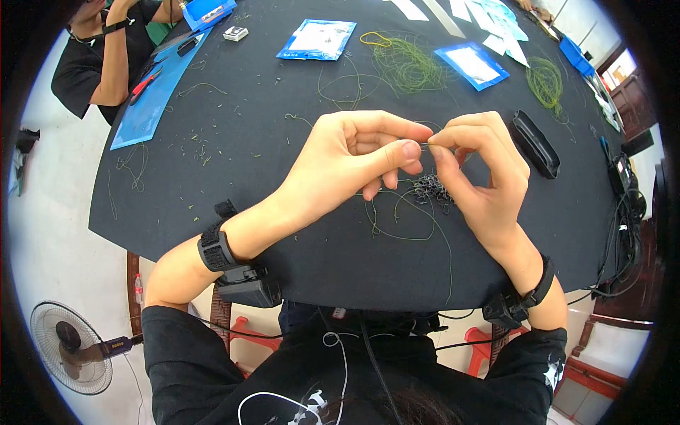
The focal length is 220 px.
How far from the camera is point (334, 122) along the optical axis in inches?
5.61

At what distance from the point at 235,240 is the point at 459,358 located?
1170 mm

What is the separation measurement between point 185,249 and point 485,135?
268 mm

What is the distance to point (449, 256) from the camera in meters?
0.215

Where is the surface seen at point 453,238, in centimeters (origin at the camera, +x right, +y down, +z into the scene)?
(12.7, 2.8, 21.7)

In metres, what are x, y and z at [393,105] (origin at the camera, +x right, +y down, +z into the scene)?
(0.069, -0.137, 0.246)

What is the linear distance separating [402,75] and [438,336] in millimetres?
1110

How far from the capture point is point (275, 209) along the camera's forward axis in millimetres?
150

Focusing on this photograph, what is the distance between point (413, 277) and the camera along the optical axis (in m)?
0.215

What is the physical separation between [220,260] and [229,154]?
0.154 m

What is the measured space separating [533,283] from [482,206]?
135 millimetres

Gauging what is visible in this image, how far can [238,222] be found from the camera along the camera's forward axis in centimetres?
15.9

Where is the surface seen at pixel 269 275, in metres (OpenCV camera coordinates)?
(-0.077, 0.068, 0.224)

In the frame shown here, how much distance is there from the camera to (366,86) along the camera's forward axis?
9.90 inches

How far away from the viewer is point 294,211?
0.486 feet

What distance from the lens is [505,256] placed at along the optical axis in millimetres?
156

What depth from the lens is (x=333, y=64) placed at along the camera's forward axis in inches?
10.30
